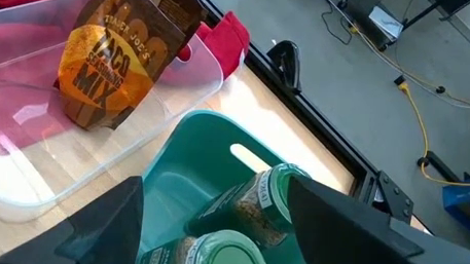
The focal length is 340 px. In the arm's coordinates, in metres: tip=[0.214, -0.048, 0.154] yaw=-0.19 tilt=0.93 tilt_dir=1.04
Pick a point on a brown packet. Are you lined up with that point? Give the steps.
Brown packet: at (116, 47)
Going straight down, the gripper lands at: (103, 258)
Error right in the picture ≈ -0.025 m, after correcting for the viewing angle (in raw pixels, the point is right of the landing spot)
Error up in the picture ≈ 0.128 m
Picture right, in the arm's axes = (cos(yaw), sin(yaw)) = (cos(-0.19), sin(-0.19)) = (0.982, -0.189)
Picture up, in the arm's axes = (-sin(yaw), cos(yaw)) = (0.189, 0.982)
Move = error right × picture right + error up × picture up = -0.025 × (0.982, -0.189) + 0.128 × (0.189, 0.982) = (0.000, 0.130) m
New position = tip + move = (0.214, -0.048) + (0.000, 0.130) = (0.214, 0.082) m
Distance to move = √(0.000² + 0.130²) = 0.130 m
Lined up (within 0.02 m)? 0.130 ≥ 0.02, so no
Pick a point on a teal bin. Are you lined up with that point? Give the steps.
Teal bin: at (190, 155)
Going straight down, the gripper lands at: (103, 258)
Error right in the picture ≈ 0.062 m
Error up in the picture ≈ 0.087 m
Picture right, in the arm's axes = (cos(yaw), sin(yaw)) = (cos(-0.19), sin(-0.19)) = (0.982, -0.189)
Picture up, in the arm's axes = (-sin(yaw), cos(yaw)) = (0.189, 0.982)
Move = error right × picture right + error up × picture up = 0.062 × (0.982, -0.189) + 0.087 × (0.189, 0.982) = (0.077, 0.074) m
New position = tip + move = (0.214, -0.048) + (0.077, 0.074) = (0.291, 0.026) m
Distance to move = √(0.077² + 0.074²) = 0.107 m
Lined up (within 0.02 m)? 0.107 ≥ 0.02, so no
